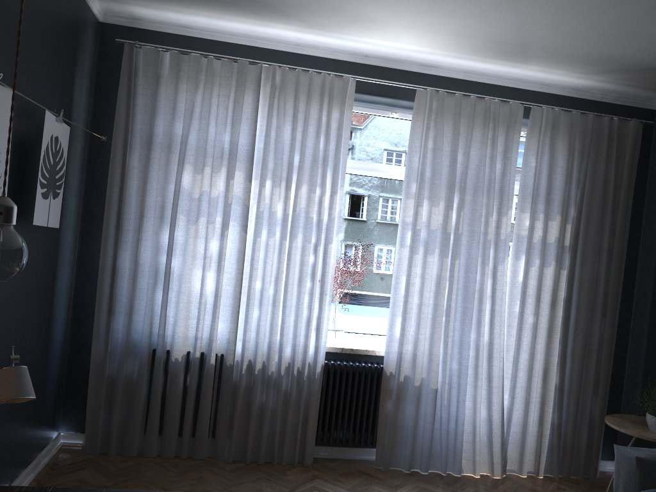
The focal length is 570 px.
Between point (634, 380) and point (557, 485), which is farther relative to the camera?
point (634, 380)

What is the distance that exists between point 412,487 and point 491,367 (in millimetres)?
1027

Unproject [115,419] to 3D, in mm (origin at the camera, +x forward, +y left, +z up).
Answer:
(3845, 1438, -1116)

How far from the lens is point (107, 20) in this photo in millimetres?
3915

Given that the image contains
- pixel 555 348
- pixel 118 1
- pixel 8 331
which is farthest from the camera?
pixel 555 348

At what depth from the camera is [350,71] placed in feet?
13.8

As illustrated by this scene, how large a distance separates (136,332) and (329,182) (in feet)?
5.55

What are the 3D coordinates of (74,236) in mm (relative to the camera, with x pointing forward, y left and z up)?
(3865, 1724, 125)

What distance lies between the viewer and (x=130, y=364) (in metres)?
3.89

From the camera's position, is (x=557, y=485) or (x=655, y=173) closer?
(x=557, y=485)

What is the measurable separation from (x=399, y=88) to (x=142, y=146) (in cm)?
191

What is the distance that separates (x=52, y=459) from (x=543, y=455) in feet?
11.4

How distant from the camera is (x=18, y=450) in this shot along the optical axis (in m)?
3.21

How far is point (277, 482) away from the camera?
12.2 feet

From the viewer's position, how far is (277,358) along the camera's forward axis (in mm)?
4012

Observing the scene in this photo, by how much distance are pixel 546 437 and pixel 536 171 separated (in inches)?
79.1

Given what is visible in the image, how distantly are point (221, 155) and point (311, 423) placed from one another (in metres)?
1.97

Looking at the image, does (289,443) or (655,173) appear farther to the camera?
(655,173)

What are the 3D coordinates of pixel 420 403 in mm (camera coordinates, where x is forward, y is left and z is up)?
(4173, -680, -1093)

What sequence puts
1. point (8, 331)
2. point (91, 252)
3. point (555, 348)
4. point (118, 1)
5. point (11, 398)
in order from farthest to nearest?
point (555, 348) → point (91, 252) → point (118, 1) → point (8, 331) → point (11, 398)

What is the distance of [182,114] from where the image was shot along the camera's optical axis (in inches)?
153

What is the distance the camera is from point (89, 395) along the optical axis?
3802mm

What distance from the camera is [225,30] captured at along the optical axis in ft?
13.1
